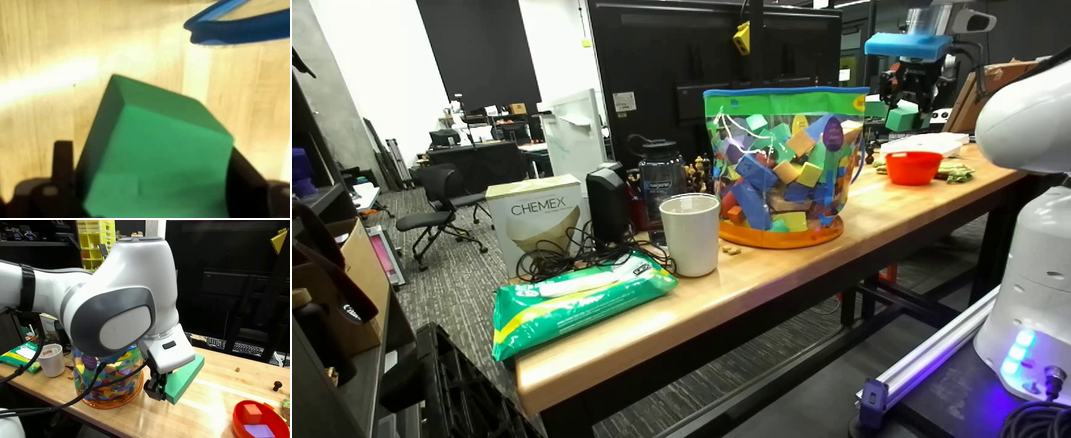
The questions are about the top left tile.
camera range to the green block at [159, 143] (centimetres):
13
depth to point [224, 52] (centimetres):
39
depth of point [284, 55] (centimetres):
42
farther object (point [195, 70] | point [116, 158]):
point [195, 70]
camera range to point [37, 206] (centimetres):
11
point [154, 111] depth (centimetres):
13
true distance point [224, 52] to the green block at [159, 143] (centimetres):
27
